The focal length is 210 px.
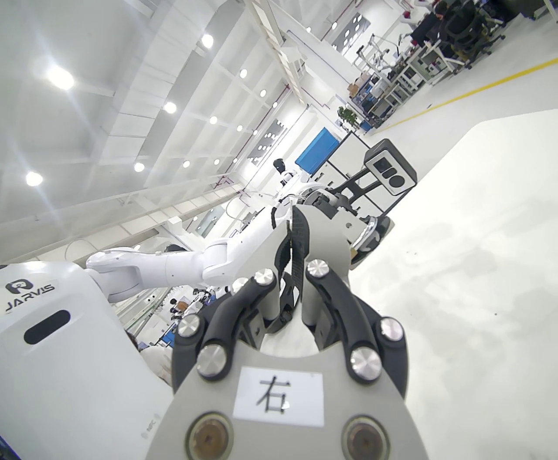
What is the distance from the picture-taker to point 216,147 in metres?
5.720

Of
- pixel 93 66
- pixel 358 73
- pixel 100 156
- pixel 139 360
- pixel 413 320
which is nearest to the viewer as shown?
pixel 413 320

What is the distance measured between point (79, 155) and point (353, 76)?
19.877 feet

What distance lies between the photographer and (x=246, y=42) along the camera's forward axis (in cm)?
422.0

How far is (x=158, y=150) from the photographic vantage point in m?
4.206

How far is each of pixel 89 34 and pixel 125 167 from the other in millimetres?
2197

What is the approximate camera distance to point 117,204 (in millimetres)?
4224

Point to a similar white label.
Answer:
(279, 394)

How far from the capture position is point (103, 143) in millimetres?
3157

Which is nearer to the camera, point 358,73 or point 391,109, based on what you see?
point 358,73

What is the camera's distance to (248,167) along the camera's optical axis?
661.1 cm

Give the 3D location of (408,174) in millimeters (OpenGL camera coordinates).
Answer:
(152, 54, -250)

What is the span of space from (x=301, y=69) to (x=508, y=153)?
7065 mm

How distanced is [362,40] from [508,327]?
7725mm

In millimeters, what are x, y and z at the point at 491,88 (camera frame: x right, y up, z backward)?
(2433, 1531, -2239)

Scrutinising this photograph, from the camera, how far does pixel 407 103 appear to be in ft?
18.208

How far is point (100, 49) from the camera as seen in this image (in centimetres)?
232.8

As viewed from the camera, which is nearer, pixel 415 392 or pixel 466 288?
pixel 415 392
